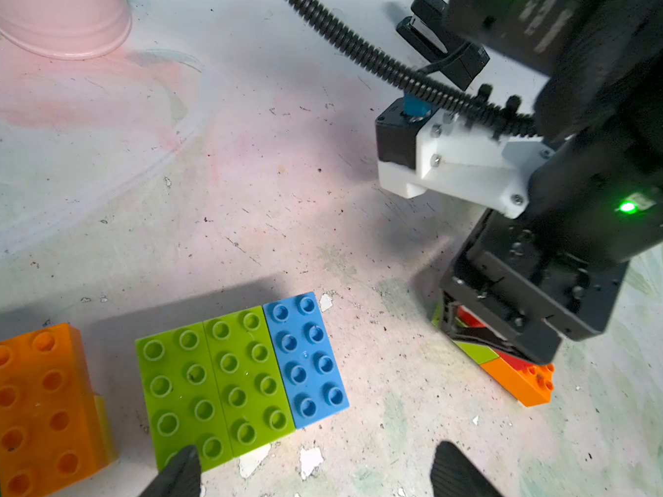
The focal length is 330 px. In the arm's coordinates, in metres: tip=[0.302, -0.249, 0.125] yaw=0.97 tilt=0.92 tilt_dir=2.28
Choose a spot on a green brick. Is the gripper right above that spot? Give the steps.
Green brick: pixel (182, 400)
Going straight down, the gripper lands at: (266, 433)
Gap right in the picture ≈ -0.041 m
Gap up in the picture ≈ 0.014 m
Picture right, in the arm's axes = (cos(yaw), sin(yaw)) = (cos(0.97), sin(0.97)) = (0.565, 0.825)
Picture up, in the arm's axes = (-sin(yaw), cos(yaw)) = (-0.825, 0.565)
Move = gap right × picture right + gap up × picture up = -0.041 × (0.565, 0.825) + 0.014 × (-0.825, 0.565) = (-0.035, -0.026) m
New position = tip + move = (0.302, -0.249) + (-0.035, -0.026) = (0.267, -0.275) m
Length of the move = √((-0.035)² + (-0.026)²) = 0.044 m
Lined up (within 0.02 m)? 0.044 ≥ 0.02, so no
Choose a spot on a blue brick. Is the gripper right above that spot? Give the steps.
Blue brick: pixel (316, 394)
Going straight down, the gripper lands at: (266, 433)
Gap right in the picture ≈ 0.025 m
Gap up in the picture ≈ 0.017 m
Picture right, in the arm's axes = (cos(yaw), sin(yaw)) = (cos(0.97), sin(0.97)) = (0.565, 0.825)
Picture up, in the arm's axes = (-sin(yaw), cos(yaw)) = (-0.825, 0.565)
Move = gap right × picture right + gap up × picture up = 0.025 × (0.565, 0.825) + 0.017 × (-0.825, 0.565) = (0.000, 0.030) m
New position = tip + move = (0.302, -0.249) + (0.000, 0.030) = (0.302, -0.219) m
Length of the move = √(0.000² + 0.030²) = 0.030 m
Lined up (within 0.02 m)? 0.030 ≥ 0.02, so no
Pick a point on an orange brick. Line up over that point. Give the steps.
Orange brick: pixel (50, 447)
Going straight down, the gripper lands at: (266, 433)
Gap right in the picture ≈ -0.090 m
Gap up in the picture ≈ -0.003 m
Picture right, in the arm's axes = (cos(yaw), sin(yaw)) = (cos(0.97), sin(0.97)) = (0.565, 0.825)
Picture up, in the arm's axes = (-sin(yaw), cos(yaw)) = (-0.825, 0.565)
Move = gap right × picture right + gap up × picture up = -0.090 × (0.565, 0.825) + (-0.003) × (-0.825, 0.565) = (-0.048, -0.076) m
New position = tip + move = (0.302, -0.249) + (-0.048, -0.076) = (0.254, -0.325) m
Length of the move = √((-0.048)² + (-0.076)²) = 0.090 m
Lined up before moving (within 0.02 m)? 0.090 ≥ 0.02, so no
